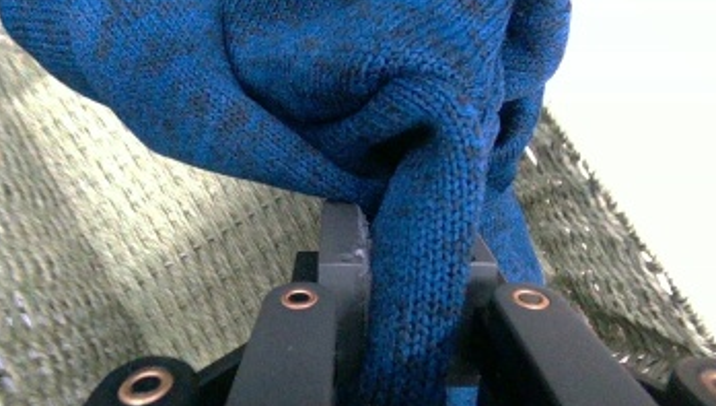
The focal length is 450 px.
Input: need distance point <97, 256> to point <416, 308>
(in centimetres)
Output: 28.2 cm
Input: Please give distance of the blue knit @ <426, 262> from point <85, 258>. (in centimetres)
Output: 27.7 cm
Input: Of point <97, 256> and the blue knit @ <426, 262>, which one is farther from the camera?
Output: point <97, 256>
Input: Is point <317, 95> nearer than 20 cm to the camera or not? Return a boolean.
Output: true
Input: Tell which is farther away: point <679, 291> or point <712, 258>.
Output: point <712, 258>
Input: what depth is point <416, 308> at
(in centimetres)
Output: 7.7 cm
